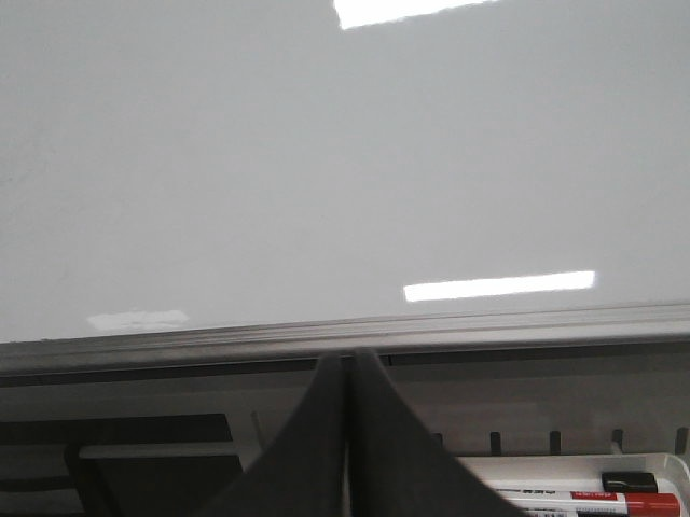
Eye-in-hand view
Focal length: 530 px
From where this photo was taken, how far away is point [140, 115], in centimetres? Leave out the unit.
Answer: 35.5
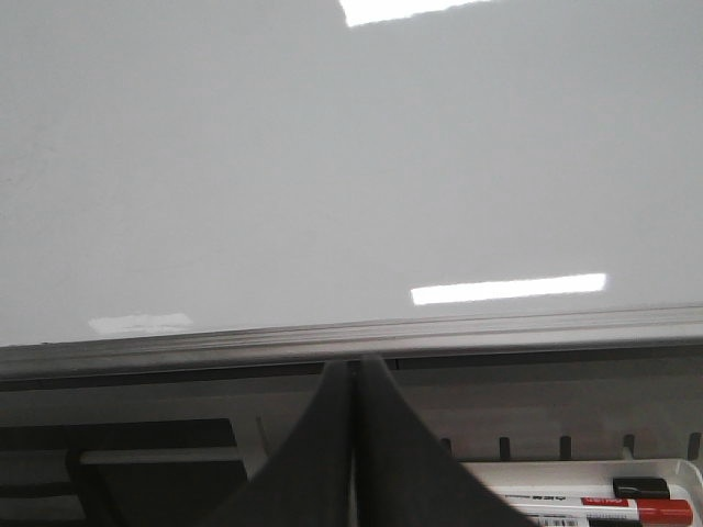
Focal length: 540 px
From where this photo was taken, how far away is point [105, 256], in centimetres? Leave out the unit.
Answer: 34.8
